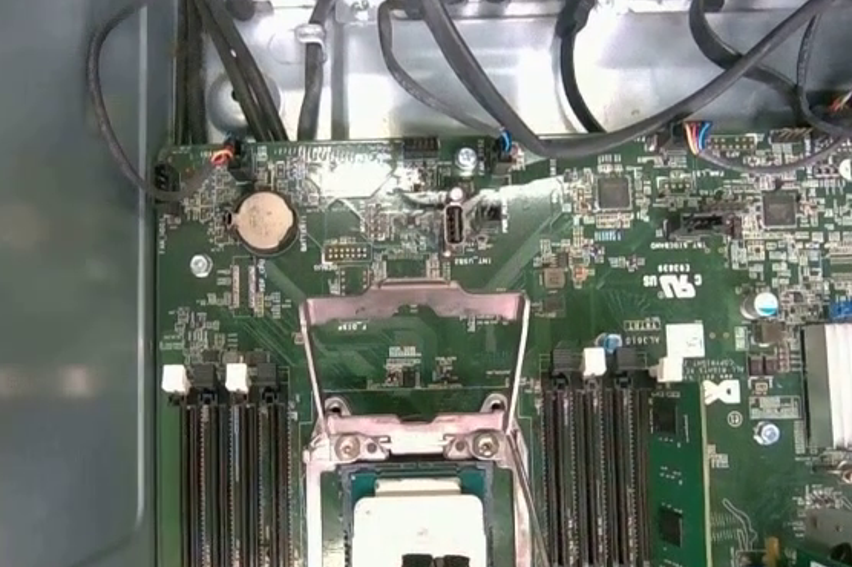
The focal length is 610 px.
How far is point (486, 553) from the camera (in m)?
0.20
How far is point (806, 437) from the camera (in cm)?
20.7
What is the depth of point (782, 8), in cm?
23.5
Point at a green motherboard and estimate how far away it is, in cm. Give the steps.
Position in the image: (604, 316)
Edge pixels: (158, 414), (829, 414)
Apparent size = 829 - 158 = 671 px
Physical size: about 22.6 cm
Depth = focal length * physical size / apparent size = 610 * 22.6 / 671 = 20.5 cm
